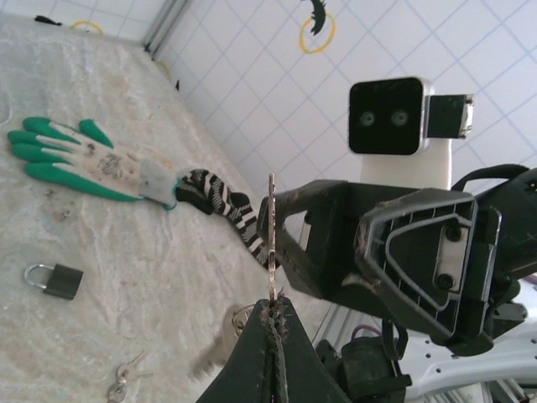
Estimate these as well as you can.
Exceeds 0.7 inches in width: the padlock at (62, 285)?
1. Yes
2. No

1

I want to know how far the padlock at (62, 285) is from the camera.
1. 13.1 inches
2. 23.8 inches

1

